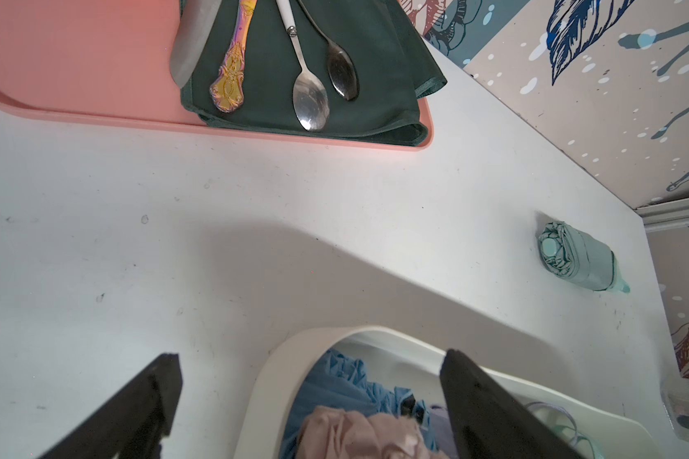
Aim at the pink tray at (x=63, y=35) image vertical direction - up
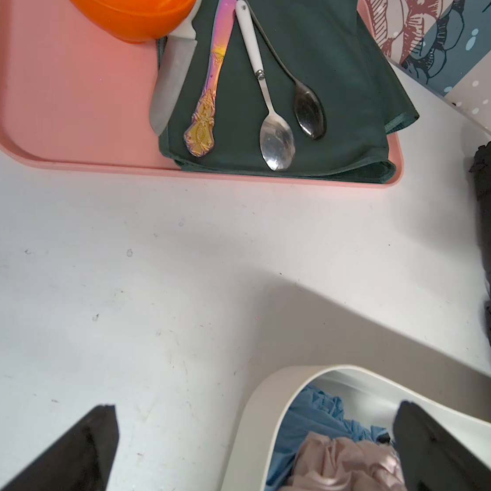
Aim at the green cloth at (x=313, y=25) image vertical direction - up
